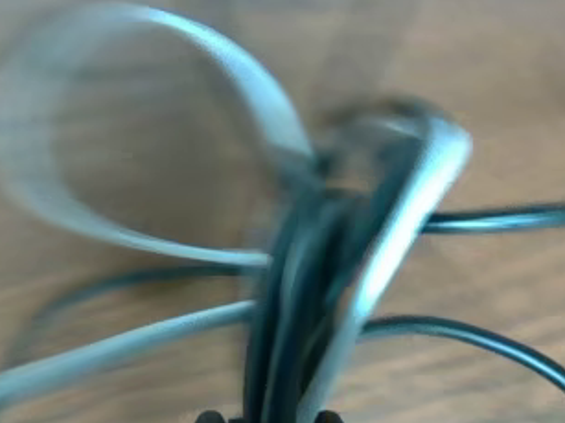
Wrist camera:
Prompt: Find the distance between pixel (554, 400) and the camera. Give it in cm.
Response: 23.9 cm.

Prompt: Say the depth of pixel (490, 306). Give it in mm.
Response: 251 mm.

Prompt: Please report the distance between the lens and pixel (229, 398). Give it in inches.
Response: 9.3 in.

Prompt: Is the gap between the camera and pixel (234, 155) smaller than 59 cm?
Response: Yes.

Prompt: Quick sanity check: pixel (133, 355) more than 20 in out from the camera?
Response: No.

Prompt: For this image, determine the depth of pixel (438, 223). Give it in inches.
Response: 10.4 in.

